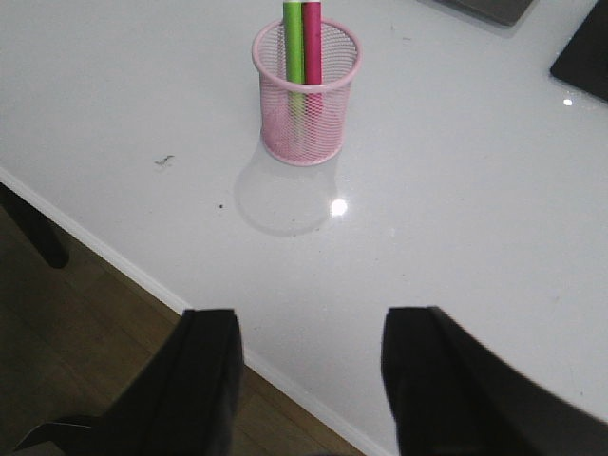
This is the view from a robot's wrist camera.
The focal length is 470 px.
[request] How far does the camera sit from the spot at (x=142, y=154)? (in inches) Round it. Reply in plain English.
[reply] The depth of the spot at (x=142, y=154) is 17 in.
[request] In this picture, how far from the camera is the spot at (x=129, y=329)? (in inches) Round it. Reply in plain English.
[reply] The estimated depth of the spot at (x=129, y=329) from the camera is 45 in.
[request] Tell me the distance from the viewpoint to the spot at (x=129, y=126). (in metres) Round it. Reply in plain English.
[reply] In this image, the depth of the spot at (x=129, y=126) is roughly 0.46 m.
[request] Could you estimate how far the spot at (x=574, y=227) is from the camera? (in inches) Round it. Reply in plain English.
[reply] The spot at (x=574, y=227) sits 16 in from the camera.
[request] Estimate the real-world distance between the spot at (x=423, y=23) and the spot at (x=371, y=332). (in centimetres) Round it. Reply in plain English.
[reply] The real-world distance between the spot at (x=423, y=23) and the spot at (x=371, y=332) is approximately 39 cm.
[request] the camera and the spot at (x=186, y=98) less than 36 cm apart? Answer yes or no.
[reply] No.
